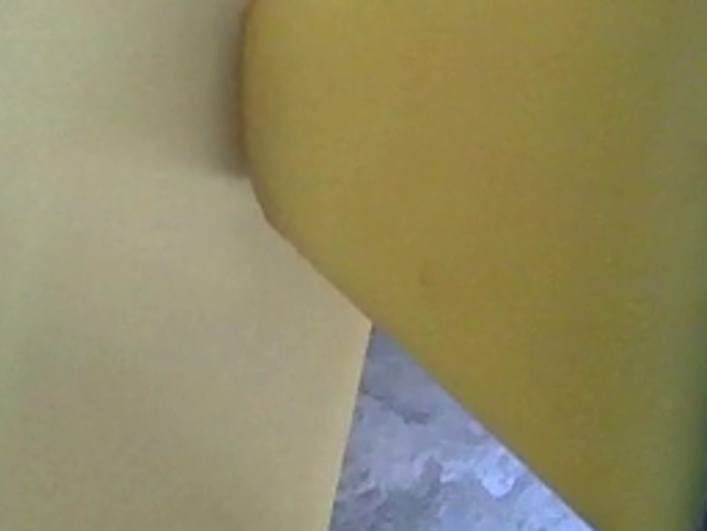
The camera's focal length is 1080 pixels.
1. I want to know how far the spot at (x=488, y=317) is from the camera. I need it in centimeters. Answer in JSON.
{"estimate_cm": 5.8}
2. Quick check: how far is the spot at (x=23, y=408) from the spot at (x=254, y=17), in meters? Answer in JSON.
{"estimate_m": 0.029}
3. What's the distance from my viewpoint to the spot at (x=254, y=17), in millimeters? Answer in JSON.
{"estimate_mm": 71}
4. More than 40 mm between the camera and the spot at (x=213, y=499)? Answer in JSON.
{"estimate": true}
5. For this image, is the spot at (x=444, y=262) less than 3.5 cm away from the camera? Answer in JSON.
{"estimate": false}
